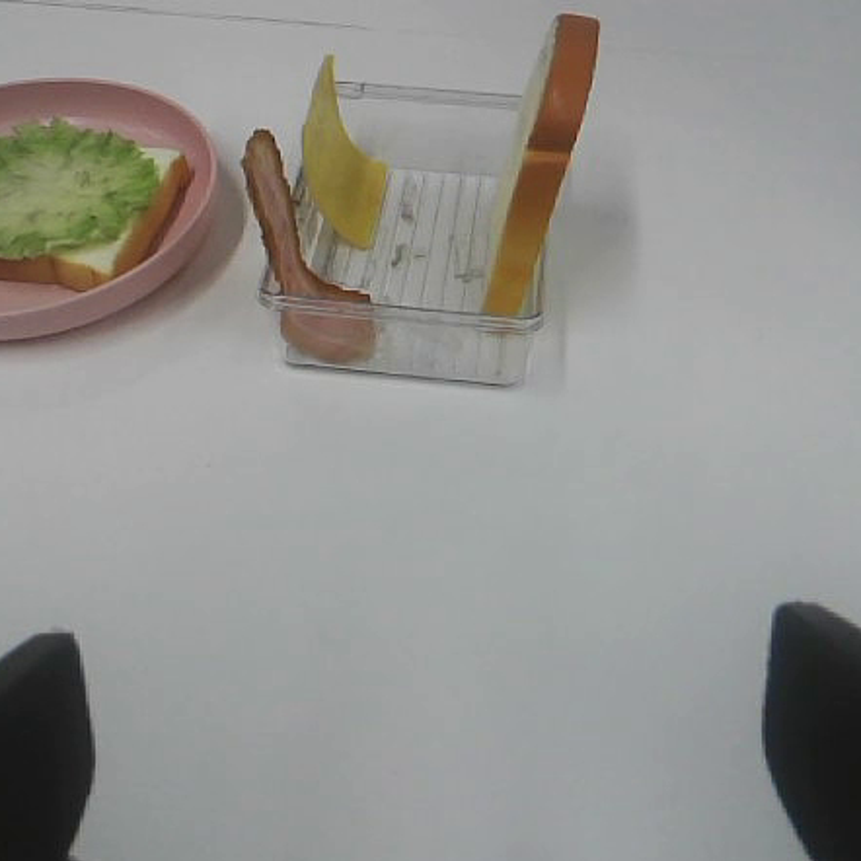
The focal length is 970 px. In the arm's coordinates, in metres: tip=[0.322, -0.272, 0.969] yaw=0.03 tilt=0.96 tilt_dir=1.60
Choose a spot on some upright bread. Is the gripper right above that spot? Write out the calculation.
Upright bread: pixel (540, 168)
Going straight down, the gripper lands: below the image
Offset right in the image ≈ 0.063 m
Offset up in the image ≈ 0.294 m
Image right, in the arm's axes = (cos(yaw), sin(yaw)) = (cos(0.03), sin(0.03)) = (1.000, 0.030)
Image up, in the arm's axes = (-sin(yaw), cos(yaw)) = (-0.030, 1.000)
Move = offset right * image right + offset up * image up = 0.063 * (1.000, 0.030) + 0.294 * (-0.030, 1.000) = (0.054, 0.296) m
Goal = tip + move = (0.322, -0.272) + (0.054, 0.296) = (0.376, 0.024) m
Length of the move = sqrt(0.054^2 + 0.296^2) = 0.301 m
Lined up (within 0.02 m)? 0.301 >= 0.02, so no
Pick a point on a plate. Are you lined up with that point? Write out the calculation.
Plate: pixel (24, 328)
Going straight down, the gripper lands: below the image
Offset right in the image ≈ -0.178 m
Offset up in the image ≈ 0.269 m
Image right, in the arm's axes = (cos(yaw), sin(yaw)) = (cos(0.03), sin(0.03)) = (1.000, 0.030)
Image up, in the arm's axes = (-sin(yaw), cos(yaw)) = (-0.030, 1.000)
Move = offset right * image right + offset up * image up = -0.178 * (1.000, 0.030) + 0.269 * (-0.030, 1.000) = (-0.186, 0.264) m
Goal = tip + move = (0.322, -0.272) + (-0.186, 0.264) = (0.136, -0.008) m
Length of the move = sqrt((-0.186)^2 + 0.264^2) = 0.323 m
Lined up (within 0.02 m)? 0.323 >= 0.02, so no
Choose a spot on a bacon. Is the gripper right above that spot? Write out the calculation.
Bacon: pixel (289, 254)
Going straight down, the gripper lands: below the image
Offset right in the image ≈ -0.050 m
Offset up in the image ≈ 0.284 m
Image right, in the arm's axes = (cos(yaw), sin(yaw)) = (cos(0.03), sin(0.03)) = (1.000, 0.030)
Image up, in the arm's axes = (-sin(yaw), cos(yaw)) = (-0.030, 1.000)
Move = offset right * image right + offset up * image up = -0.050 * (1.000, 0.030) + 0.284 * (-0.030, 1.000) = (-0.059, 0.282) m
Goal = tip + move = (0.322, -0.272) + (-0.059, 0.282) = (0.263, 0.010) m
Length of the move = sqrt((-0.059)^2 + 0.282^2) = 0.288 m
Lined up (within 0.02 m)? 0.288 >= 0.02, so no
